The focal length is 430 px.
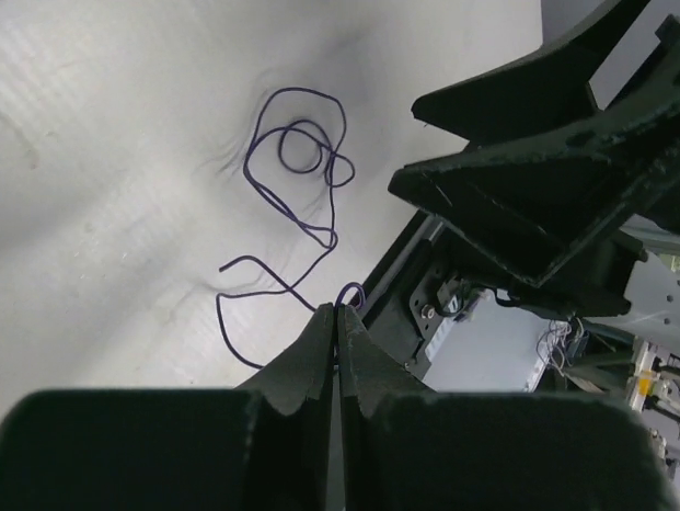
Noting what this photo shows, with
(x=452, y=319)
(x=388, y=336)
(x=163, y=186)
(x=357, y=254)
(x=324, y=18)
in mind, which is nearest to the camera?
(x=163, y=186)

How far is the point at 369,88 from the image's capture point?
0.978 feet

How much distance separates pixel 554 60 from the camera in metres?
0.22

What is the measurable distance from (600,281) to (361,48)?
25.3 cm

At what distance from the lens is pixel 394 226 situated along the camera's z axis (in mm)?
362

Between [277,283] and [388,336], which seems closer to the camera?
[277,283]

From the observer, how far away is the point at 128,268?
0.20 metres

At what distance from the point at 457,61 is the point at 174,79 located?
0.865 ft

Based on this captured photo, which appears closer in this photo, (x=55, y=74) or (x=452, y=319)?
(x=55, y=74)

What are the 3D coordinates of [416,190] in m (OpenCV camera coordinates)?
(0.035, -0.029, 0.195)

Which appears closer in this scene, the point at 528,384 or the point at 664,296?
the point at 664,296

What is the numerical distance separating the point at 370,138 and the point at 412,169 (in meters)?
0.13

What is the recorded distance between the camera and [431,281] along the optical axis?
40.9 cm

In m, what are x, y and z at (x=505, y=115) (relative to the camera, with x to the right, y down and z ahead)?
(0.095, -0.081, 0.248)

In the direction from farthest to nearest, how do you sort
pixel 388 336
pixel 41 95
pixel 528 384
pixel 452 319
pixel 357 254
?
pixel 528 384, pixel 452 319, pixel 388 336, pixel 357 254, pixel 41 95

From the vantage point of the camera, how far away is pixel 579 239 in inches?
6.73

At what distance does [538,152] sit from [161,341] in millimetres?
198

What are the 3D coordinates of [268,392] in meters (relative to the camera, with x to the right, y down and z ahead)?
(-0.012, 0.024, 0.074)

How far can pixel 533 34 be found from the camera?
47.7 centimetres

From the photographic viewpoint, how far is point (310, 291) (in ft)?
0.99

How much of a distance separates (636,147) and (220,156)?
0.599 ft

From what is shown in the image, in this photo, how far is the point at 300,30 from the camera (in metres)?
0.24
